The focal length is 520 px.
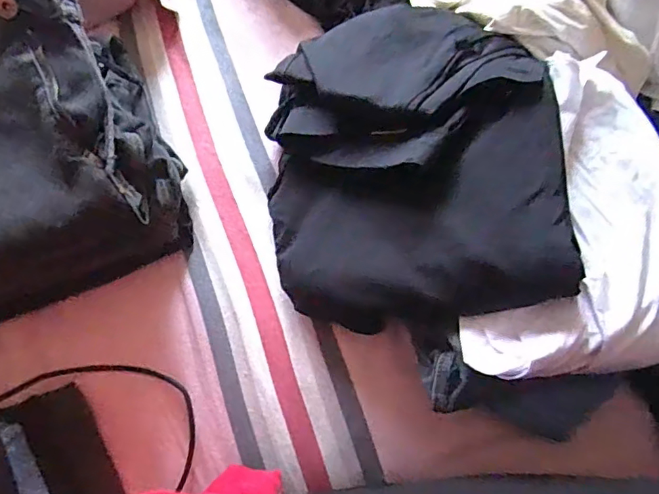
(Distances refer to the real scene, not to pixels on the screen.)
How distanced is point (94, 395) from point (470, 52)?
0.478 meters

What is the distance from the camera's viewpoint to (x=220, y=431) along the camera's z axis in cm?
50.4

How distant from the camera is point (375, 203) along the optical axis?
18.97 inches

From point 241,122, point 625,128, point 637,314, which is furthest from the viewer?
point 241,122

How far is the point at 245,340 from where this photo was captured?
0.520 meters

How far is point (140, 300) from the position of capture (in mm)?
530

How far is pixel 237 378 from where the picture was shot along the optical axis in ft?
1.685

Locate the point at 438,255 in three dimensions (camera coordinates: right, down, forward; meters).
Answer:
(0.092, 0.007, 0.441)

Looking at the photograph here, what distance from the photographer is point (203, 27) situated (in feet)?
2.056

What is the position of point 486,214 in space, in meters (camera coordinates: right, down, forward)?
(0.128, -0.027, 0.427)

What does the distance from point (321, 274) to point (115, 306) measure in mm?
215

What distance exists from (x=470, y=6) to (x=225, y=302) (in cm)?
40.6

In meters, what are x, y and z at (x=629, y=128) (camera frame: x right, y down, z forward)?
(0.271, -0.107, 0.471)

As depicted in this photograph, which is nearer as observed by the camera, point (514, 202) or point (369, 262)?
point (514, 202)

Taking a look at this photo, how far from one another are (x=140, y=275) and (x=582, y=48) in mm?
504

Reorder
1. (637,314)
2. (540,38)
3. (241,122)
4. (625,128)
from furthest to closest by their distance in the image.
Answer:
(241,122) → (540,38) → (625,128) → (637,314)

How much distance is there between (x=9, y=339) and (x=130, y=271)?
13.3cm

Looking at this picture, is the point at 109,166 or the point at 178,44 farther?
the point at 178,44

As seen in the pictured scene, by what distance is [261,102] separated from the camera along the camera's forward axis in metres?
0.588

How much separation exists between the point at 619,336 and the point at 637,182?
14.4 centimetres

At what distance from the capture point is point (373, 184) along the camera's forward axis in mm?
485

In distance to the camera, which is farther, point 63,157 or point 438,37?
point 438,37

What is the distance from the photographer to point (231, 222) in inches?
21.85
